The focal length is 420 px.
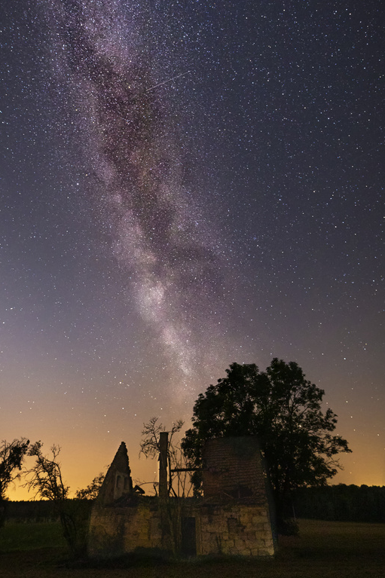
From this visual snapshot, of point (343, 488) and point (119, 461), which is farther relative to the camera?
point (343, 488)

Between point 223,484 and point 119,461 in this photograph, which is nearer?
point 223,484

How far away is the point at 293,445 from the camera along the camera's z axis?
29417mm

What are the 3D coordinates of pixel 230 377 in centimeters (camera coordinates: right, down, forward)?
(290, 732, 3285)

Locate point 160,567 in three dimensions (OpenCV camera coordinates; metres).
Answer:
(-1.63, 14.34, 21.33)

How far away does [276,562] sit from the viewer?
71.1 feet

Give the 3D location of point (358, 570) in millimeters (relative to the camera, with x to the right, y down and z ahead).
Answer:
(7078, 12288, 18386)

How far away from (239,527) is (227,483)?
3.13 meters

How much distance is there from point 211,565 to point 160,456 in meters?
7.44

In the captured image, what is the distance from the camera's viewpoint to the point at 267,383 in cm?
3173

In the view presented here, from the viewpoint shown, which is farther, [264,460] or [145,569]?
[264,460]

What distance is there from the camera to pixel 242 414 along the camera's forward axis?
3129cm

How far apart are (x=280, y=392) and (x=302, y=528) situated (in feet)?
116

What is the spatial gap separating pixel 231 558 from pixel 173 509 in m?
4.21

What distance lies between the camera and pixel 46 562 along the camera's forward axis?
24.7 metres

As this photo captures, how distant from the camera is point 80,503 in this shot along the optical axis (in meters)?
25.7

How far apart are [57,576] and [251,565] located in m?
9.08

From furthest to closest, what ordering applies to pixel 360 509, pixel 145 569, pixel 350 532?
pixel 360 509
pixel 350 532
pixel 145 569

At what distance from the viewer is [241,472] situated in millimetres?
26271

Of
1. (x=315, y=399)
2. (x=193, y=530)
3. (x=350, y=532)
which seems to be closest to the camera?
(x=193, y=530)

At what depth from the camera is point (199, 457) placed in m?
31.3

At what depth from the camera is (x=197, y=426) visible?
3189 centimetres

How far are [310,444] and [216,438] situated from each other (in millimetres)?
6707
